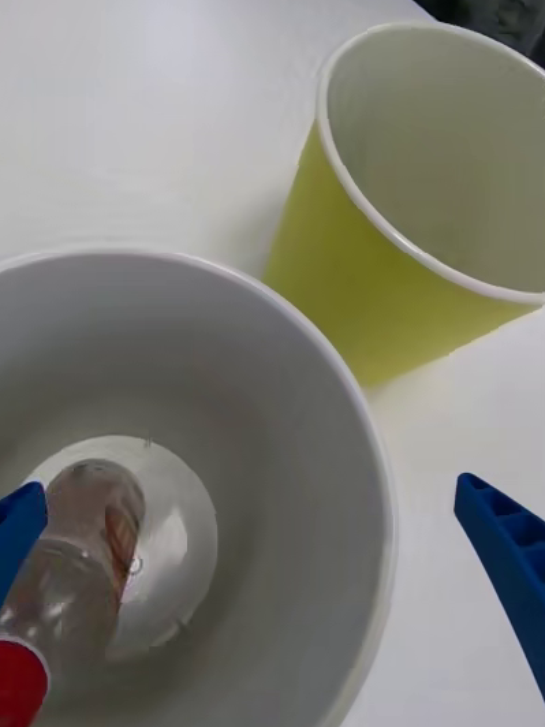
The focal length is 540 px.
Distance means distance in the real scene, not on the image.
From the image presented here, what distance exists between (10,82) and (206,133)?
0.207 meters

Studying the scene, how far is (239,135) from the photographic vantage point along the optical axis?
0.580 metres

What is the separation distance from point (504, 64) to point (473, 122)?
0.043m

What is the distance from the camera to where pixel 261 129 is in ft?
1.946

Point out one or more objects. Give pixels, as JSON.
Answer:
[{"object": "gray bin", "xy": [271, 422]}, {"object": "bottle", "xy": [59, 600]}]

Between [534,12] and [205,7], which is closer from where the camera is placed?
[205,7]

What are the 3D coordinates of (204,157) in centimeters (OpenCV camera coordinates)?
(-7.2, -21.7, 55.6)

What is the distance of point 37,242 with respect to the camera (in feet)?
1.540

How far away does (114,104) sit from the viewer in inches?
21.82

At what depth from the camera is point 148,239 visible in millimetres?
500

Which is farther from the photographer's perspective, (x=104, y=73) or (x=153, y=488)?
(x=104, y=73)

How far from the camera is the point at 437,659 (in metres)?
0.423

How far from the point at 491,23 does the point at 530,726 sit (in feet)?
3.676

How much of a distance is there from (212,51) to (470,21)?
0.676 metres

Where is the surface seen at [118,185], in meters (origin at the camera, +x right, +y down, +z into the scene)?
(-0.151, -0.175, 0.514)

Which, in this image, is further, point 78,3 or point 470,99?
point 78,3

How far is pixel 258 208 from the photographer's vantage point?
21.51 inches

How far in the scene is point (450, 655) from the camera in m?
0.427
